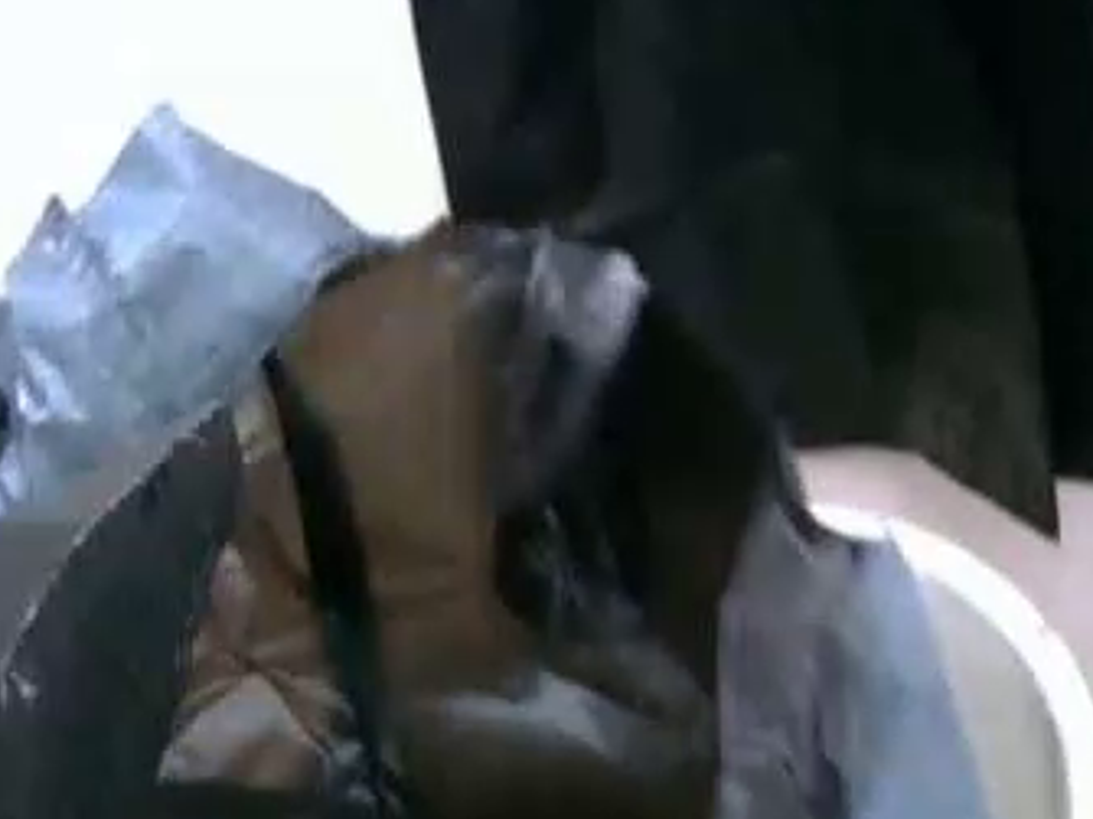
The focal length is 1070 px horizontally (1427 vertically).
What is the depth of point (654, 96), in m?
0.494
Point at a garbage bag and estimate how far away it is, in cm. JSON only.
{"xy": [696, 50], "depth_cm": 48.6}
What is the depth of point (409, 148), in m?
0.617
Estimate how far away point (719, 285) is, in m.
0.519
